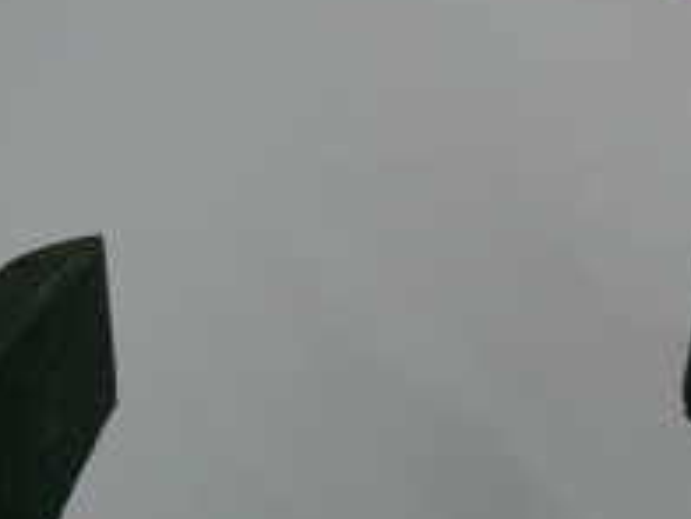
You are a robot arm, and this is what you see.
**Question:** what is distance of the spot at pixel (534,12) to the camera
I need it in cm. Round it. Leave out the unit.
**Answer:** 33

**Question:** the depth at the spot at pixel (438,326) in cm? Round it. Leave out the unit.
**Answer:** 24

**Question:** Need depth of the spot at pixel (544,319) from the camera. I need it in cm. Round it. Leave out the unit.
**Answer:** 25

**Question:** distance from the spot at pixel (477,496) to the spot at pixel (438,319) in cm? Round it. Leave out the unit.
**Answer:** 5

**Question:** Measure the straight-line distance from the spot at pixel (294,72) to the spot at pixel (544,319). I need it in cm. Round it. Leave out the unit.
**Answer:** 13

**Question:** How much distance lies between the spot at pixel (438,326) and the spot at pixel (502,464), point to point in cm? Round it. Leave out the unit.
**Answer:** 4

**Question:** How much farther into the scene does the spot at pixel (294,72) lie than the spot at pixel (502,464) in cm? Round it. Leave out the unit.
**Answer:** 7

